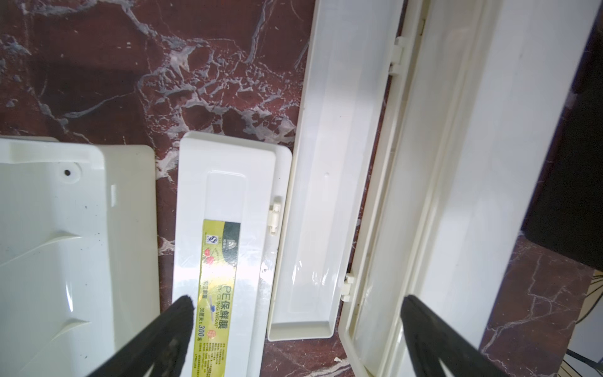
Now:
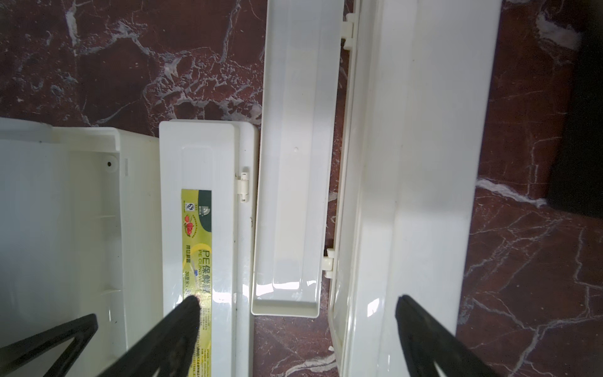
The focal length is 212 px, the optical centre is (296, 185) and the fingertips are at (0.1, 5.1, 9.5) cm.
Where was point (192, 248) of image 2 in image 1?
[211, 283]
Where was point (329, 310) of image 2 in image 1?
[343, 329]
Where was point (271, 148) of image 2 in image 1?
[301, 172]
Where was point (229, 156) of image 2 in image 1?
[266, 187]
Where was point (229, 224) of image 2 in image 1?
[257, 259]
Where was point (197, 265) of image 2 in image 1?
[215, 301]
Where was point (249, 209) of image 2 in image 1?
[277, 240]
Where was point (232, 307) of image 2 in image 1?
[250, 339]
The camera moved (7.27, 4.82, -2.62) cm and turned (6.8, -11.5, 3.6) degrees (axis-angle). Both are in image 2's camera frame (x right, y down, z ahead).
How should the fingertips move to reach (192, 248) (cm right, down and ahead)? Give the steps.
Match in image 1: (211, 283)
Lens distortion: small
Corrected for the turn = (211, 283) rotated by (-6.8, 11.5, -3.6) degrees = (261, 313)
Parallax in x = 261 - 192 = 69 px
Pixels from centre = 261 - 296 = -35 px
Depth = (focal length * move right - pixels from centre * move ahead) / parallax = (212 * 7.27 - (-35) * (-2.62)) / 69 = (1541.24 - 91.7) / 69 = 1449.54 / 69 = 21.0 cm
Right of the camera: about -10.3 cm
Down from the camera: about 5.8 cm
Offset = (right, down, depth) - fingertips = (-10.3, 5.8, 21.0) - (0.1, 5.1, 9.5) = (-10.4, 0.7, 11.5) cm
Between the fingers? no
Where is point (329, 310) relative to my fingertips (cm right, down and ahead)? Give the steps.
Match in image 1: (343, 329)
Lens distortion: small
Corrected for the turn = (343, 329) rotated by (-6.8, 11.5, -3.6) degrees = (410, 378)
Parallax in x = 410 - 329 = 81 px
Pixels from centre = 410 - 296 = 114 px
Depth = (focal length * move right - pixels from centre * move ahead) / parallax = (212 * 7.27 - 114 * (-2.62)) / 81 = (1541.24 - (-298.68)) / 81 = 1839.92 / 81 = 22.7 cm
Right of the camera: about 3.6 cm
Down from the camera: about 12.4 cm
Offset = (right, down, depth) - fingertips = (3.6, 12.4, 22.7) - (0.1, 5.1, 9.5) = (3.5, 7.3, 13.2) cm
Between the fingers? no
